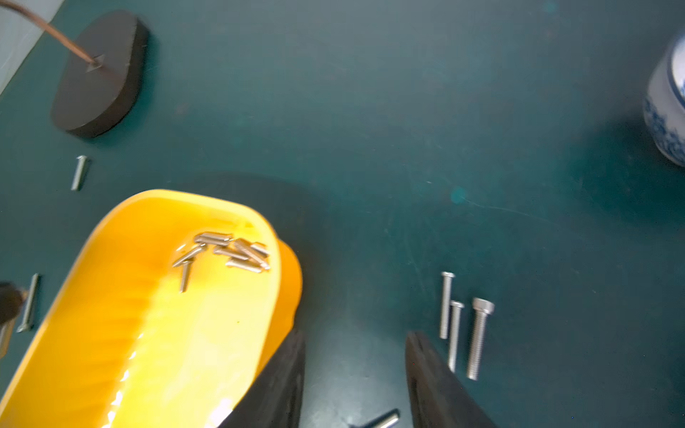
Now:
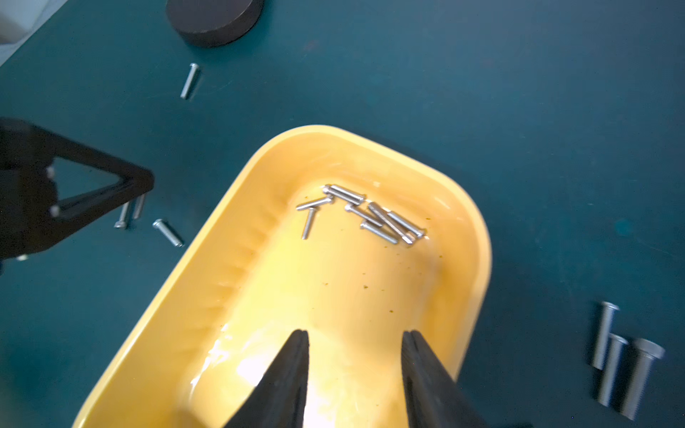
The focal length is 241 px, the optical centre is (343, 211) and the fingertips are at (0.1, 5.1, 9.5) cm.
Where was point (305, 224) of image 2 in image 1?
[181, 278]
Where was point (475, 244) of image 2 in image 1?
[289, 259]
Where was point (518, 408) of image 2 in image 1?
[383, 397]
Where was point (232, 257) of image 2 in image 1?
[106, 331]
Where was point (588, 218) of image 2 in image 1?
[428, 195]
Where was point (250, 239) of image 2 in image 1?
[126, 309]
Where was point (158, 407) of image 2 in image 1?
out of view
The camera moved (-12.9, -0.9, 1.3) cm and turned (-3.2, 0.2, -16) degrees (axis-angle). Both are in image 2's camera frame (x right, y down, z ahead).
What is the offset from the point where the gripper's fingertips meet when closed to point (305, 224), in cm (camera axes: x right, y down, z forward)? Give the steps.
Match in image 1: (181, 278)
Lens distortion: small
Corrected for the turn = (181, 278) rotated by (3.2, -0.2, 16) degrees = (171, 217)
Shift in x = 171 - 305 = -134 px
Pixels from centre = 171 - 343 = -172 px
Depth = (focal length * move right - pixels from centre * move ahead) / shift = (241 * (-12.9) - (-172) * 1.3) / (-134) = (-3108.9 - (-223.6)) / (-134) = -2885.3 / (-134) = 21.5 cm
Right of the camera = (x - centre x) * depth / focal length = (305 - 343) * 21.5 / 241 = -3.4 cm
Down from the camera = (y - centre y) * depth / focal length = (224 - 211) * 21.5 / 241 = 1.2 cm
Offset = (right, down, depth) - fingertips = (-3.4, 1.2, 21.5) - (0.1, 5.1, 9.5) = (-3.5, -3.9, 12.0) cm
Between the fingers? no
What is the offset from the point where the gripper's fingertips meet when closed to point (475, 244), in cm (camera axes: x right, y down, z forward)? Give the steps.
Match in image 1: (289, 259)
Lens distortion: small
Corrected for the turn = (289, 259) rotated by (3.2, -0.2, 16) degrees = (279, 229)
Shift in x = 279 - 475 = -196 px
Pixels from centre = 279 - 343 = -64 px
Depth = (focal length * move right - pixels from centre * move ahead) / shift = (241 * (-12.9) - (-64) * 1.3) / (-196) = (-3108.9 - (-83.2)) / (-196) = -3025.7 / (-196) = 15.4 cm
Right of the camera = (x - centre x) * depth / focal length = (475 - 343) * 15.4 / 241 = 8.4 cm
Down from the camera = (y - centre y) * depth / focal length = (244 - 211) * 15.4 / 241 = 2.1 cm
Offset = (right, down, depth) - fingertips = (8.4, 2.1, 15.4) - (0.1, 5.1, 9.5) = (8.3, -3.0, 5.9) cm
Between the fingers? no
